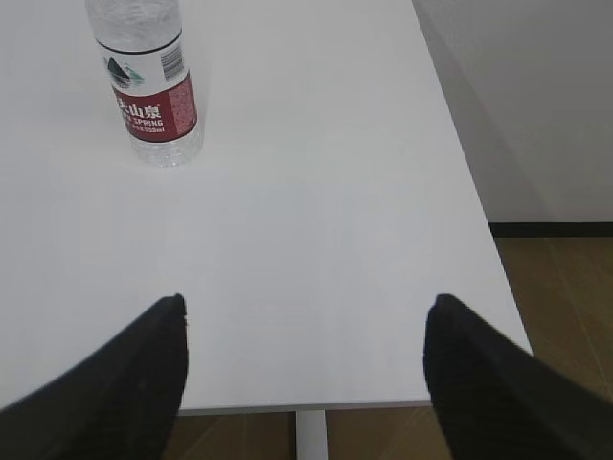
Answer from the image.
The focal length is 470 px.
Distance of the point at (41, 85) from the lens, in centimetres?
49.0
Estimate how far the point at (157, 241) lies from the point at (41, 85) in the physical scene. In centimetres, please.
23.7
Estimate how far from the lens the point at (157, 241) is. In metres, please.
0.391
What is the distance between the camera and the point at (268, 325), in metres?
0.354
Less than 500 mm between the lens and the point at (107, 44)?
Yes.
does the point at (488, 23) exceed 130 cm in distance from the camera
No.
